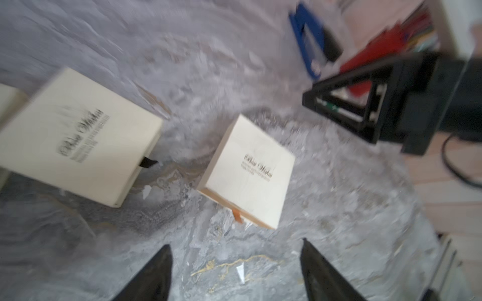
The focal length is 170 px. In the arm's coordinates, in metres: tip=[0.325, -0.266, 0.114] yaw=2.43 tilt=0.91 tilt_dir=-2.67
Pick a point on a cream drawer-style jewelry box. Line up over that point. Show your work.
Cream drawer-style jewelry box: pixel (245, 180)
Going straight down, the gripper lands at: (196, 236)
Error right in the picture ≈ 0.036 m
Error up in the picture ≈ 0.050 m
Picture right, in the arm's axes = (cos(yaw), sin(yaw)) = (cos(2.43), sin(2.43)) = (-0.757, 0.653)
Picture up, in the arm's axes = (-sin(yaw), cos(yaw)) = (-0.653, -0.757)
Move = error right × picture right + error up × picture up = 0.036 × (-0.757, 0.653) + 0.050 × (-0.653, -0.757) = (-0.060, -0.014) m
Goal = tip + move = (0.325, -0.266) + (-0.060, -0.014) = (0.265, -0.280) m
Length of the move = √((-0.060)² + (-0.014)²) = 0.062 m
Lined up to begin with (within 0.02 m)? 0.062 ≥ 0.02, so no
